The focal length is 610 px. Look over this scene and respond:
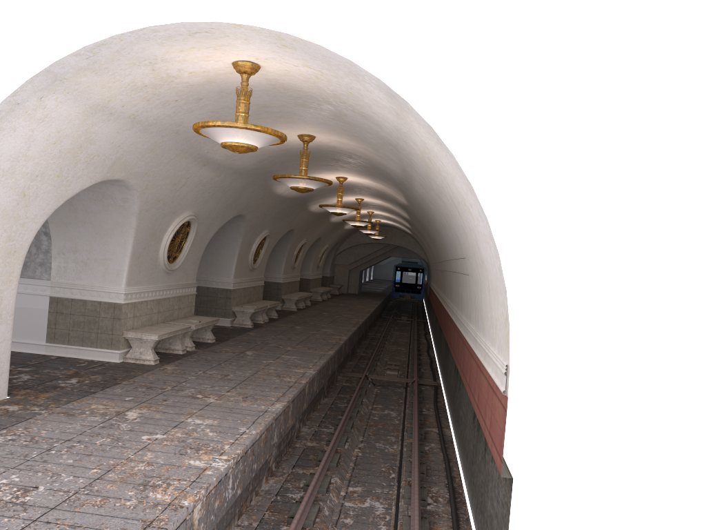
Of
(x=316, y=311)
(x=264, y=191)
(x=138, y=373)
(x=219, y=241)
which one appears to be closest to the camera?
(x=138, y=373)

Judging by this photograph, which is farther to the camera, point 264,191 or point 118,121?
point 264,191

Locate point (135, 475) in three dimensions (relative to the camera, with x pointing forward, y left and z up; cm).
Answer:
(527, 187, -181)

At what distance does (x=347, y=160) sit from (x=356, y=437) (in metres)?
5.32

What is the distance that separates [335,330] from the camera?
17036 mm

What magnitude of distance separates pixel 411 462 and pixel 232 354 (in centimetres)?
432

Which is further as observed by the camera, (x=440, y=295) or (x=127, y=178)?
(x=440, y=295)

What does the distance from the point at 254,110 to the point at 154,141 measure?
142 cm

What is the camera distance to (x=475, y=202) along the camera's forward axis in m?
5.46

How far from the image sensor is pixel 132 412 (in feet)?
23.6

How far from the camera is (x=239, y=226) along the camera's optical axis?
1539cm

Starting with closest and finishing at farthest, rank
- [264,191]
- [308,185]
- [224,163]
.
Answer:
1. [308,185]
2. [224,163]
3. [264,191]

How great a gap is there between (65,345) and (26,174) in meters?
4.32

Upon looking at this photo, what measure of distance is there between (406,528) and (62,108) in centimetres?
586

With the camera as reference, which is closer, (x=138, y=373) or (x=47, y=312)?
(x=138, y=373)

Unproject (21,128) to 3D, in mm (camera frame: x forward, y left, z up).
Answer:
(6141, 3327, 1368)

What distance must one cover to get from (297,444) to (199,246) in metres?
5.15

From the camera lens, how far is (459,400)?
10798 mm

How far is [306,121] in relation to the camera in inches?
360

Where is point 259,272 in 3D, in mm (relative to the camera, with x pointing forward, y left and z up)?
(18641, 2848, -221)

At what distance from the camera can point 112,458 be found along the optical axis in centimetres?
563

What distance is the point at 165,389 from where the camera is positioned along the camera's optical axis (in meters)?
8.47

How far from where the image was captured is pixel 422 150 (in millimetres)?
6654
